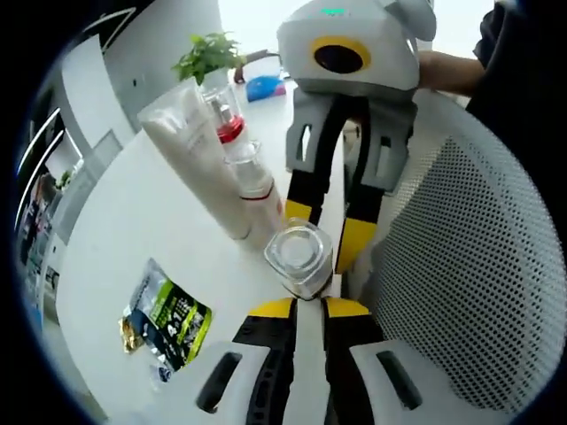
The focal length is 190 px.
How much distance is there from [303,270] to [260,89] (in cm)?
60.6

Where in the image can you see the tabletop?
[114, 239]

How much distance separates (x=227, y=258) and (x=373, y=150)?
0.646 feet

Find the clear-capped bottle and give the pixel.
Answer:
(300, 256)

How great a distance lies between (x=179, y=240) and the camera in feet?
0.775

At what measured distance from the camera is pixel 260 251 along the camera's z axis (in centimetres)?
21.5

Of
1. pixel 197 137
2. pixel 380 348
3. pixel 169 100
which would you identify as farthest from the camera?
pixel 197 137

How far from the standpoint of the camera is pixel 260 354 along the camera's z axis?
2.08 inches

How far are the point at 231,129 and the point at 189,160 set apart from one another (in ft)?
0.196

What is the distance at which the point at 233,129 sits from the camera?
0.146m

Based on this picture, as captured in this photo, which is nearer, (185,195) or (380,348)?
(380,348)

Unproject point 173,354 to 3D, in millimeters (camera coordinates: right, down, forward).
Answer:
(-158, 168, 141)

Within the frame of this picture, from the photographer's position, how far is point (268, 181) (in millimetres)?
154

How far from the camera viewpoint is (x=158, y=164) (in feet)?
1.264

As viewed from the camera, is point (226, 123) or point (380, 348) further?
point (226, 123)

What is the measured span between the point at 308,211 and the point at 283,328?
76 millimetres

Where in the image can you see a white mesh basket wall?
(461,266)

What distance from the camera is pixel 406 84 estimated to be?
0.217ft

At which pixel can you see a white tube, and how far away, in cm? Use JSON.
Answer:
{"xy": [197, 158], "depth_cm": 10.8}

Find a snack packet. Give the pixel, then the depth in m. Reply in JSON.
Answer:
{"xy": [168, 320], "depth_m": 0.167}

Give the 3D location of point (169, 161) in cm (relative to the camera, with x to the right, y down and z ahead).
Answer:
(-8.5, -3.6, 9.4)

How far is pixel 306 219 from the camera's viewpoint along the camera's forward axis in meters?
0.128
